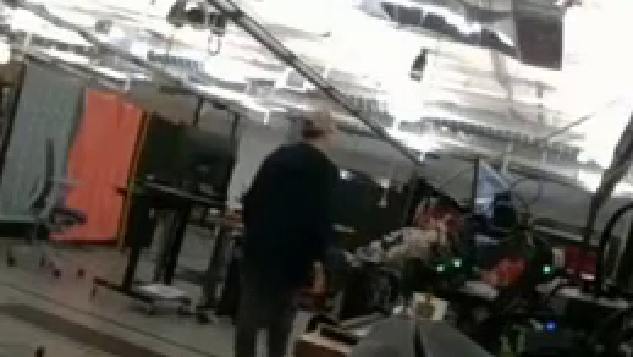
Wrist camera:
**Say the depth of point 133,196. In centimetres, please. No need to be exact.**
About 548 centimetres.

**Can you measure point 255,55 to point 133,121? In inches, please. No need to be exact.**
About 38 inches.

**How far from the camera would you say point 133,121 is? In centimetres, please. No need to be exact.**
About 553 centimetres.

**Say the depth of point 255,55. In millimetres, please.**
About 5493 millimetres.

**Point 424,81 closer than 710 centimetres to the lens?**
Yep.

